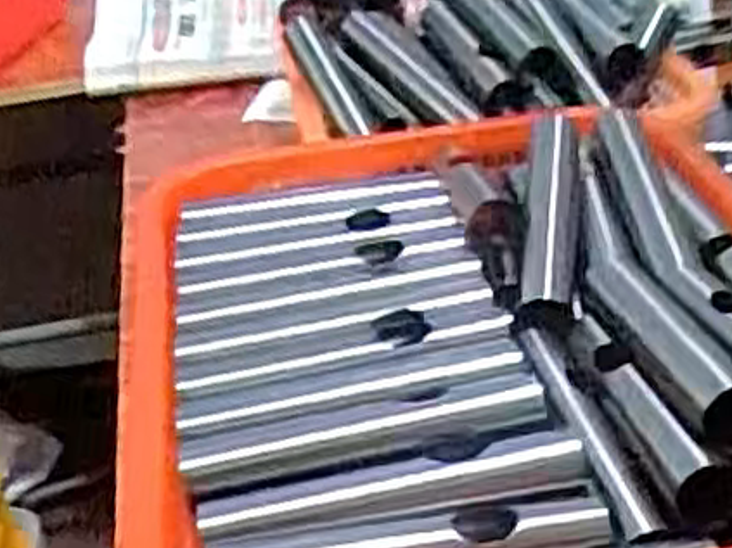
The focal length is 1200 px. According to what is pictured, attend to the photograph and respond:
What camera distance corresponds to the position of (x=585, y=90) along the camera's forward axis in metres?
0.713

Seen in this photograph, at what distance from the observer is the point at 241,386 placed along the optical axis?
492 millimetres

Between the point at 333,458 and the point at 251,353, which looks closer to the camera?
the point at 333,458

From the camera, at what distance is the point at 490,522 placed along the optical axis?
41.6 centimetres

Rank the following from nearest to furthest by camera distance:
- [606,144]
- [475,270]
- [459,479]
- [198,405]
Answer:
[459,479] < [198,405] < [475,270] < [606,144]

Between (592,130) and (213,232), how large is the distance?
204mm

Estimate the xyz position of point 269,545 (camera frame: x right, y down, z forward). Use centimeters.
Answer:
(-3.4, 9.5, 41.7)

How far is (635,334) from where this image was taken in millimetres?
503

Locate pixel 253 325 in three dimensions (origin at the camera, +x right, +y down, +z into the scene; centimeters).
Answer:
(-5.0, 2.4, 54.0)

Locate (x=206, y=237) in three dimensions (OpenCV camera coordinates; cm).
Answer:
(-8.2, -1.8, 62.3)

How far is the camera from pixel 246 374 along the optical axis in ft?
1.627

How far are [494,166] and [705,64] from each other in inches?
15.45

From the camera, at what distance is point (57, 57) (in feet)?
3.954

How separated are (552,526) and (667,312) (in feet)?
0.403

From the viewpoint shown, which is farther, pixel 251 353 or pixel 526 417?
pixel 251 353

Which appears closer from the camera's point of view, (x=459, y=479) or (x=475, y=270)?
(x=459, y=479)

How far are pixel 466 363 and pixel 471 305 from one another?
0.141 feet

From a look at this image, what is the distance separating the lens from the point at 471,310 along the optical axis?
1.705 ft

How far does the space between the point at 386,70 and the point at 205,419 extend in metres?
0.357

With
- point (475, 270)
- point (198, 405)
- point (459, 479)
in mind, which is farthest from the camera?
point (475, 270)

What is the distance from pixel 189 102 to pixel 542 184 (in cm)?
50.4

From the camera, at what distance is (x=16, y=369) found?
68.80 inches

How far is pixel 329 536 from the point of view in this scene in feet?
1.361
